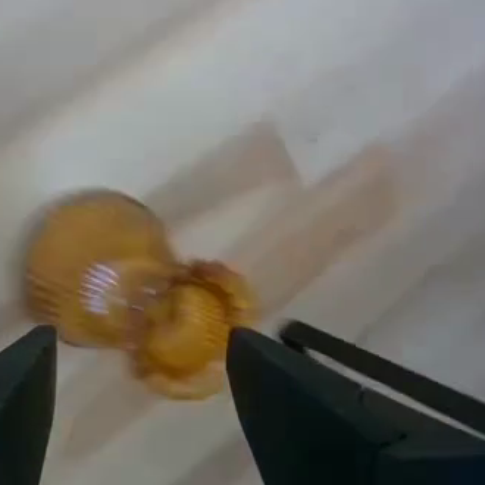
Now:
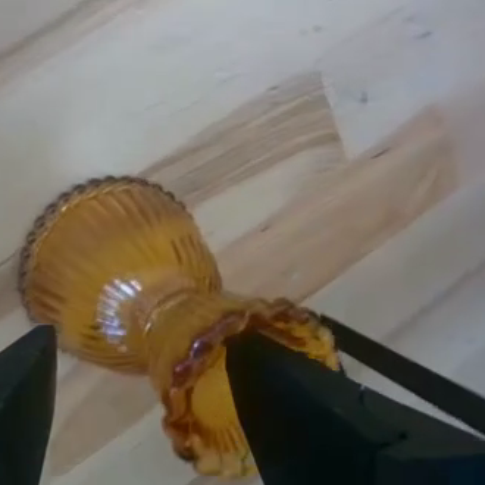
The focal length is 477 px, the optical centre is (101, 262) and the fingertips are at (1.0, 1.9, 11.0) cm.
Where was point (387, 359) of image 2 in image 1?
[366, 360]
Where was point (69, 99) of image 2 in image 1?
[70, 150]
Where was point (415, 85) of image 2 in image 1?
[355, 127]
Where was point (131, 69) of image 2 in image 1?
[119, 125]
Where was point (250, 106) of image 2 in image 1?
[218, 149]
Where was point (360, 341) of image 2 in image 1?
[336, 343]
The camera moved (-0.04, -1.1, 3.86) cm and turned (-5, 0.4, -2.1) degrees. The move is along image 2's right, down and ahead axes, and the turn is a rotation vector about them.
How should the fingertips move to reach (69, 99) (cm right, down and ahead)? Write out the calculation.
Same point in image 1: (70, 150)
Lens distortion: small
Corrected for the turn = (70, 150) rotated by (5, -0.4, 2.1) degrees = (71, 104)
Shift in y = 104 − 99 = 5 px, too small to triangulate
Estimated depth ≈ 15.7 cm
Right of the camera = (x − centre x) × depth ÷ focal length = (69 − 101) × 15.7 ÷ 477 = -1.1 cm
Down from the camera = (y − centre y) × depth ÷ focal length = (99 − 262) × 15.7 ÷ 477 = -5.4 cm
Offset = (right, down, depth) − fingertips = (-1.1, -5.4, 15.7) − (1.0, 1.9, 11.0) = (-2.1, -7.3, 4.7) cm
Would closing now pinch that exact spot? no
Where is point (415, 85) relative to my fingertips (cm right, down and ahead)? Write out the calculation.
Same point in image 1: (355, 127)
Lens distortion: small
Corrected for the turn = (355, 127) rotated by (5, -0.4, 2.1) degrees = (364, 91)
Shift in x = 364 − 415 = -51 px
Pixels from centre = 364 − 101 = 263 px
Depth = (focal length × move right − pixels from centre × move ahead) ÷ shift = (477 × (-0.04) − 263 × 3.86) ÷ (-51) = (-19.08 − 1015.18) ÷ (-51) = -1034.26 ÷ (-51) = 20.3 cm
Right of the camera ≈ 13.5 cm
Down from the camera ≈ -7.7 cm
Offset = (right, down, depth) − fingertips = (13.5, -7.7, 20.3) − (1.0, 1.9, 11.0) = (12.5, -9.6, 9.3) cm
Would closing now pinch that exact spot? no
